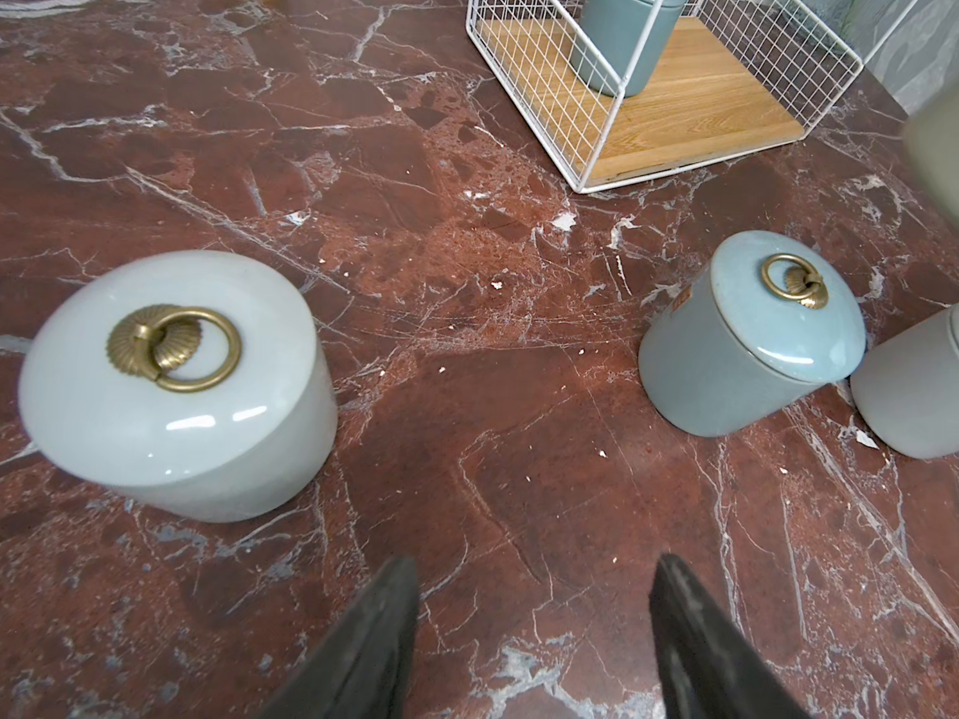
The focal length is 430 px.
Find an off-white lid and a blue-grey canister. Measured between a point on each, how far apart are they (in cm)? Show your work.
Off-white lid: pixel (119, 431), depth ~ 11.4 cm
Blue-grey canister: pixel (758, 335), depth ~ 19.0 cm
Offset in the image plane ~ 21.0 cm
Depth offset = 19.0 - 11.4 = 7.6 cm
Distance = sqrt(offset in the image plane**2 + depth offset**2) = sqrt(21.0**2 + 7.6**2) = 22.3 cm
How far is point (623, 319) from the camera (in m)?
0.285
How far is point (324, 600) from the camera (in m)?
0.176
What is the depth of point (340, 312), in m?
0.236
